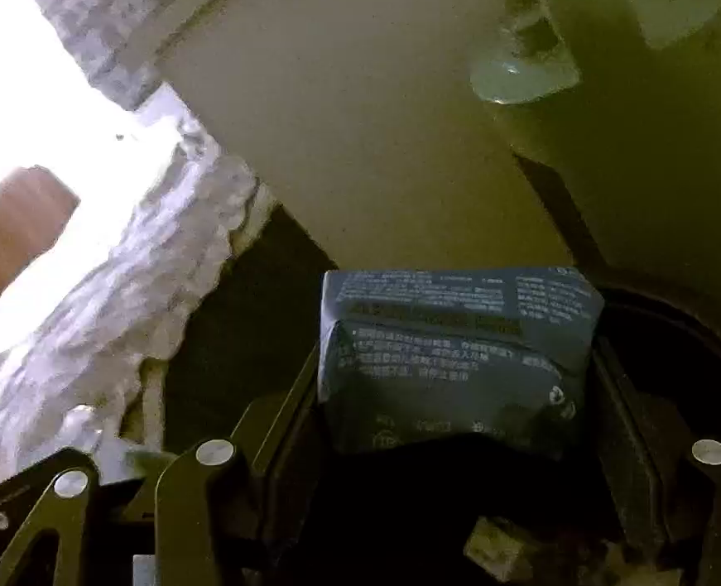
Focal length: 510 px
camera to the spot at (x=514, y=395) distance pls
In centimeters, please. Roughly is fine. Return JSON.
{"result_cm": 10}
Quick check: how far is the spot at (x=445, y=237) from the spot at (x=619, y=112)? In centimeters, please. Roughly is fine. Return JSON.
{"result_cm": 36}
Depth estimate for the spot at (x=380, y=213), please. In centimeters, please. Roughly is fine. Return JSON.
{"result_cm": 58}
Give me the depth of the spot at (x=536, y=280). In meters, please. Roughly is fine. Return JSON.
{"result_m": 0.11}
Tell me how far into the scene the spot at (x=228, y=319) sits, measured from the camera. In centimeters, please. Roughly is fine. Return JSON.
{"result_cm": 84}
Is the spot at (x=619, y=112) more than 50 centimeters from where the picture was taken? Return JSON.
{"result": false}
